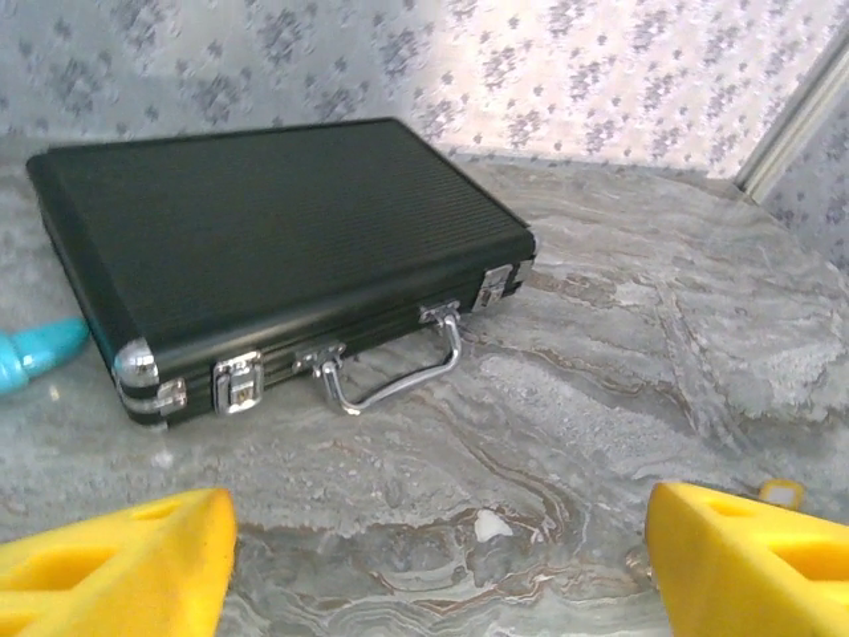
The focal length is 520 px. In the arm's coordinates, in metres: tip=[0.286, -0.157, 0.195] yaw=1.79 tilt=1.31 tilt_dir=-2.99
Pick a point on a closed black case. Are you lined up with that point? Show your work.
Closed black case: at (265, 239)
Going straight down, the gripper lands: below the picture
Offset right in the picture ≈ -0.079 m
Offset up in the picture ≈ 0.224 m
Picture right, in the arm's axes = (cos(yaw), sin(yaw)) = (cos(1.79), sin(1.79)) = (-0.217, 0.976)
Picture up, in the arm's axes = (-sin(yaw), cos(yaw)) = (-0.976, -0.217)
Move = offset right × picture right + offset up × picture up = -0.079 × (-0.217, 0.976) + 0.224 × (-0.976, -0.217) = (-0.201, -0.126) m
Target = tip + move = (0.286, -0.157) + (-0.201, -0.126) = (0.085, -0.283) m
Distance to move = √((-0.201)² + (-0.126)²) = 0.237 m
Lined up (within 0.02 m)? 0.237 ≥ 0.02, so no
